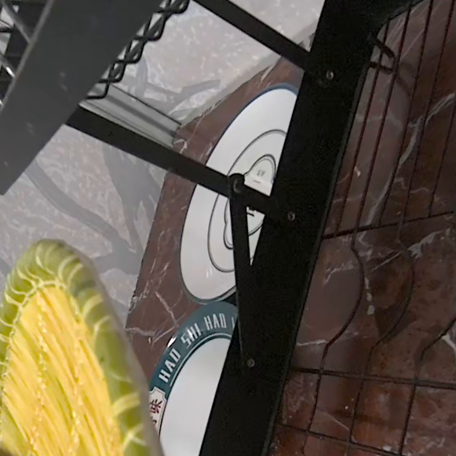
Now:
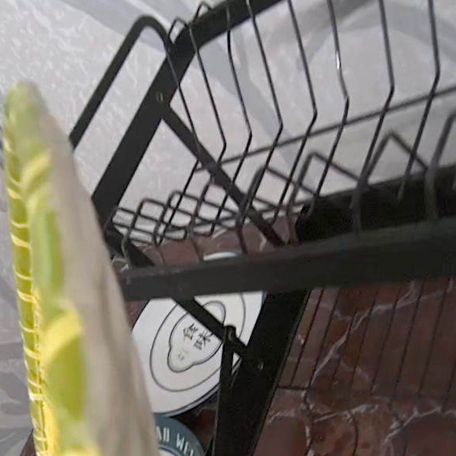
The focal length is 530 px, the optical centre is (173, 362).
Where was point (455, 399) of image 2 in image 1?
out of view
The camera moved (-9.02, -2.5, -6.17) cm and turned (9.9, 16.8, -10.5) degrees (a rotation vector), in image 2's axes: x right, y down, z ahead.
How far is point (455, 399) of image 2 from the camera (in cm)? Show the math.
Same point in image 1: out of view, so can't triangulate
Depth ≈ 37.6 cm
